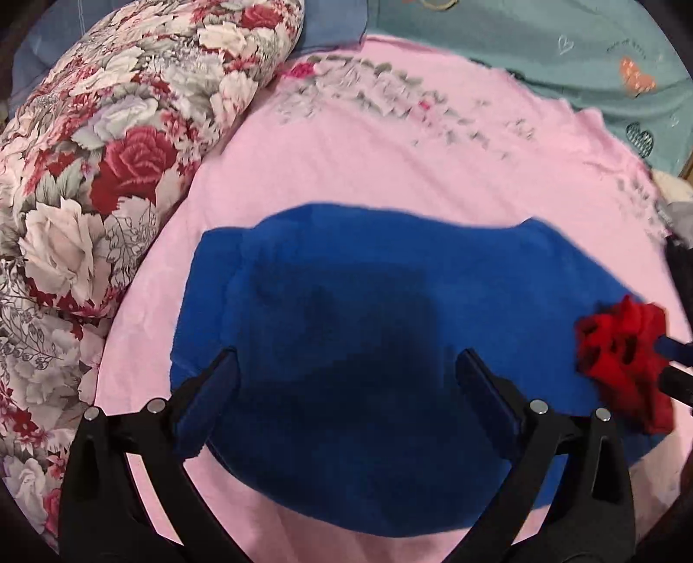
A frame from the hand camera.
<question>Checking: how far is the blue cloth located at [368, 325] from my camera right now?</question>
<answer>It's 124 millimetres away.</answer>
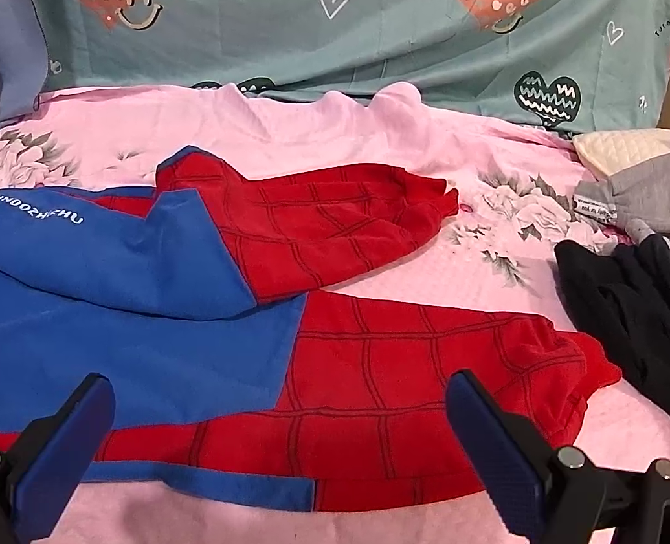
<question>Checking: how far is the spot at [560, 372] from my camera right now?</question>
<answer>It's 213 millimetres away.</answer>
